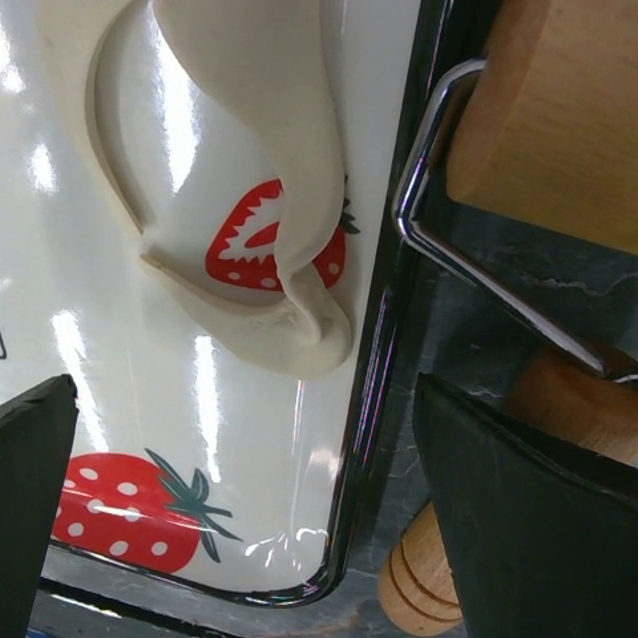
Measured at the fingertips, my distance to the rolled dough sheet at [274, 160] is six centimetres.
